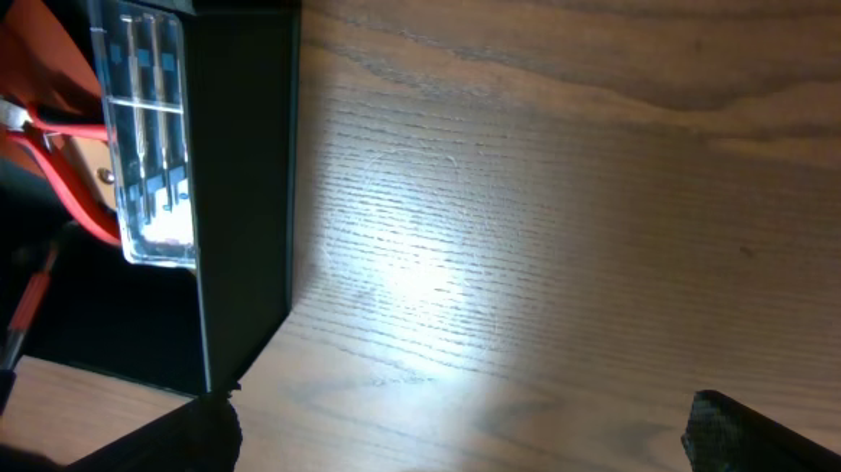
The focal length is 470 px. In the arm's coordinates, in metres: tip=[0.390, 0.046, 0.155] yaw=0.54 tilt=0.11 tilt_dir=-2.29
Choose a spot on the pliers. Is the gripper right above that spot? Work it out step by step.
Pliers: pixel (33, 121)
Spot straight below the gripper: (494, 182)
Error right in the image ≈ -0.220 m
Error up in the image ≈ 0.032 m
Image right, in the arm's axes = (cos(yaw), sin(yaw)) = (cos(0.54), sin(0.54)) = (0.858, 0.514)
Image up, in the arm's axes = (-sin(yaw), cos(yaw)) = (-0.514, 0.858)
Move = error right × image right + error up × image up = -0.220 × (0.858, 0.514) + 0.032 × (-0.514, 0.858) = (-0.205, -0.086) m
Target = tip + move = (0.390, 0.046) + (-0.205, -0.086) = (0.185, -0.040) m
Distance to move = √((-0.205)² + (-0.086)²) = 0.222 m
Lined up (within 0.02 m)? 0.222 ≥ 0.02, so no
